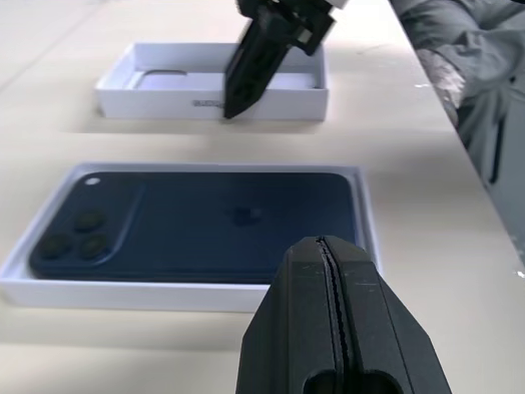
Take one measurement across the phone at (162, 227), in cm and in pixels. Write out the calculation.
Real size ≈ 15.5 cm
Opposite edges: (47, 227), (356, 228)
Size in pixels = √((356 − 47)² + (228 − 227)²) = 309 px
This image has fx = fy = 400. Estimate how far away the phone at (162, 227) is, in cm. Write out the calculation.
Distance = focal length × real size ÷ size in pixels = 400 × 15.5 ÷ 309 = 20.1 cm
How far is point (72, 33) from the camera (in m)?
0.428
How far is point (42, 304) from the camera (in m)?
0.180
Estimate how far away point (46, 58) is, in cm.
37.8
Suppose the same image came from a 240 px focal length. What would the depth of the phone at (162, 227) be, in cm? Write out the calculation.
Distance = focal length × real size ÷ size in pixels = 240 × 15.5 ÷ 309 = 12.0 cm
